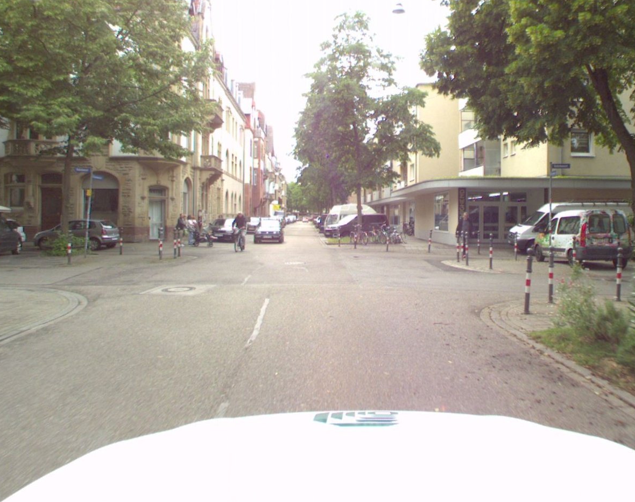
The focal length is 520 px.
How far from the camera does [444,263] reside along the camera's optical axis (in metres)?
16.4

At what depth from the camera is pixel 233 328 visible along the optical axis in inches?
278

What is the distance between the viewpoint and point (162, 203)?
30102 mm

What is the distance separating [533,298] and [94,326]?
7.65 m

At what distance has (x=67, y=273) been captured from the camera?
14366 mm

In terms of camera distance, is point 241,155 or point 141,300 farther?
point 241,155

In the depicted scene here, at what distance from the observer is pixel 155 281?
484 inches

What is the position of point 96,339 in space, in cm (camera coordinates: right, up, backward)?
(-273, -106, -679)

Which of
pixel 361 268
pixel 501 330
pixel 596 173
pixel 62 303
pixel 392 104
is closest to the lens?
pixel 501 330

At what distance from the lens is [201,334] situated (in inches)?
270

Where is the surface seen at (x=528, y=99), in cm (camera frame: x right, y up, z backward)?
(642, 451, -1512)

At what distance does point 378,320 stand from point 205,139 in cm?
3133

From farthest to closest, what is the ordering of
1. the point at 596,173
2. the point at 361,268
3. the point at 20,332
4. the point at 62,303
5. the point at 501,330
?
1. the point at 596,173
2. the point at 361,268
3. the point at 62,303
4. the point at 20,332
5. the point at 501,330

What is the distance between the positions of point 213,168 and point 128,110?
12062 millimetres

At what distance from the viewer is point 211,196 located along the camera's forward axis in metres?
38.3

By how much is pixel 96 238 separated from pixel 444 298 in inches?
791

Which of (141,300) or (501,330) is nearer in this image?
(501,330)

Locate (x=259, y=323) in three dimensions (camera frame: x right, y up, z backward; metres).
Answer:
(-0.77, -0.96, -7.30)

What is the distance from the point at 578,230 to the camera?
14.9 m

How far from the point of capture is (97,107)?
22392 millimetres

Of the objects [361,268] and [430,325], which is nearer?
[430,325]

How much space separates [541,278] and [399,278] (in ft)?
12.1

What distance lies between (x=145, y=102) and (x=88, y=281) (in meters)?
9.87
